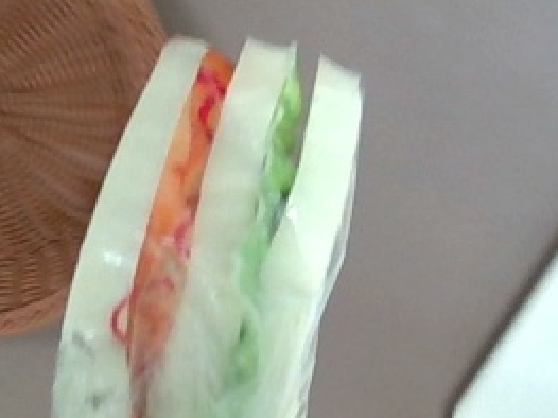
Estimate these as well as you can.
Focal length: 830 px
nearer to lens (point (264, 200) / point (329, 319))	point (264, 200)
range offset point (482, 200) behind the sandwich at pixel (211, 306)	42.2 centimeters
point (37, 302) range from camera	51.8 centimeters
